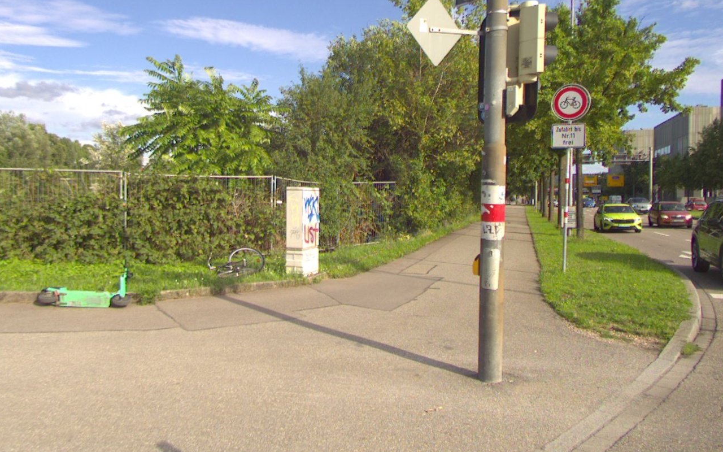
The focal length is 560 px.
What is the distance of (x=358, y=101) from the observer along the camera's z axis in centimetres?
1532

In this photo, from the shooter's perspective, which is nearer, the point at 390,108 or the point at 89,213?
the point at 89,213

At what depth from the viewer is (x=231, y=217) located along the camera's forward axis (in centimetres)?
1293

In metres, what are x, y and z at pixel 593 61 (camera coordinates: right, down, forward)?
(7.17, -4.96, 18.29)

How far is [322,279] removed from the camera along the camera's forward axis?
9397 mm

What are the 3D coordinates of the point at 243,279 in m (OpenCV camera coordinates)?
(-1.79, 0.78, 8.36)

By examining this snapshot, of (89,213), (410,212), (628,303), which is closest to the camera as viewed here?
(628,303)

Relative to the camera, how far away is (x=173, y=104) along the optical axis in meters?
14.0

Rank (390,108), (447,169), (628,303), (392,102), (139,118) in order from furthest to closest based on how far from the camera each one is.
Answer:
1. (447,169)
2. (392,102)
3. (390,108)
4. (139,118)
5. (628,303)

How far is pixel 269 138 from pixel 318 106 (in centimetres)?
186

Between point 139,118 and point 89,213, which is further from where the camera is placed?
point 139,118

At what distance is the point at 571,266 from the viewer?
1165 cm

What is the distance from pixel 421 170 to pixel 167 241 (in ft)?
29.9

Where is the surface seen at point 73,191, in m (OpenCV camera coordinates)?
(-6.18, -0.71, 11.42)

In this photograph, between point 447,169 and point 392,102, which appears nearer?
point 392,102

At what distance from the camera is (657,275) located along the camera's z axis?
1093 centimetres

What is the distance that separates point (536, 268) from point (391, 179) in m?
8.52

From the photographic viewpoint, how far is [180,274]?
8.83 metres

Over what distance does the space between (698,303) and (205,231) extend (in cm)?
906

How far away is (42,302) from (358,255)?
258 inches

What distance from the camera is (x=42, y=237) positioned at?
11.0 metres

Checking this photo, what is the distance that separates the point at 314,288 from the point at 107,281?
3010 mm

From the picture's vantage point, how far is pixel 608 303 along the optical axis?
26.9ft
